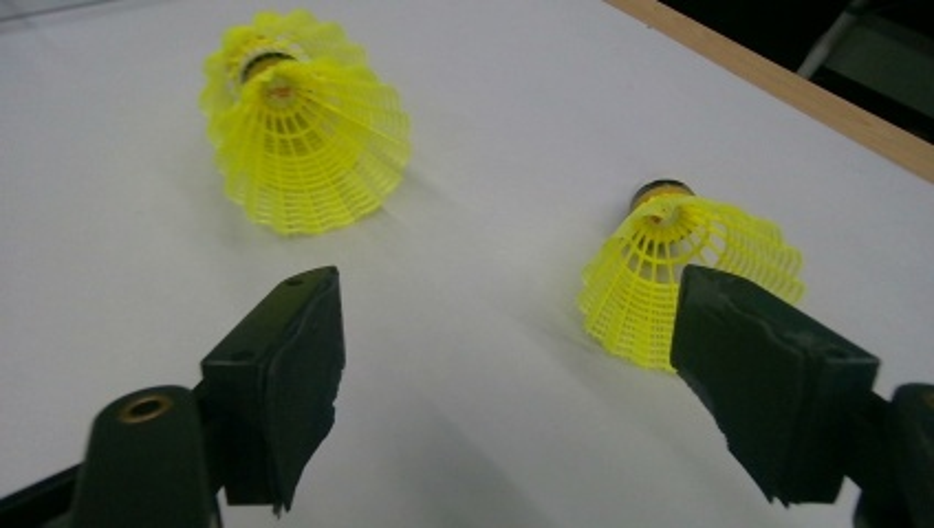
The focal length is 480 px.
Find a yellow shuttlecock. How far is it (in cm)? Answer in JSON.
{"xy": [307, 115], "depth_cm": 19.8}
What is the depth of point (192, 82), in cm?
22.3
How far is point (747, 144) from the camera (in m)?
0.263
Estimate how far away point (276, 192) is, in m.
0.179
